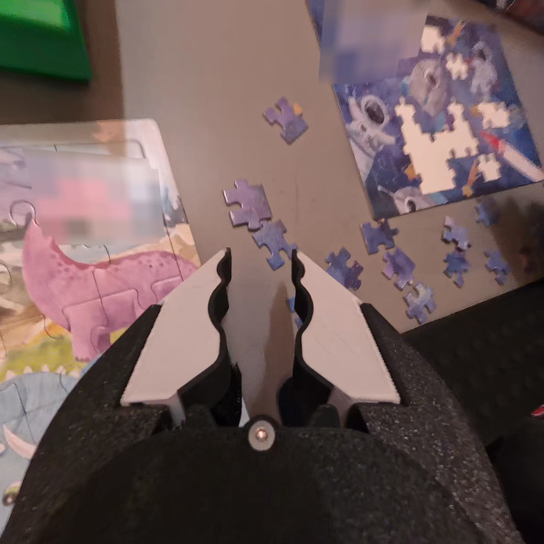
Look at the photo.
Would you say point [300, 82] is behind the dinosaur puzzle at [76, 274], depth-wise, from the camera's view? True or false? True.
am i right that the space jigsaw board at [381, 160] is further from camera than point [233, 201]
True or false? True.
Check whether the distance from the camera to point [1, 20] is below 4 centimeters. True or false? False.
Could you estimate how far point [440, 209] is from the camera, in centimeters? ~25.8 centimeters.
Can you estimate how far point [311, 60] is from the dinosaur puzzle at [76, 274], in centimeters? ~25.2 centimeters.
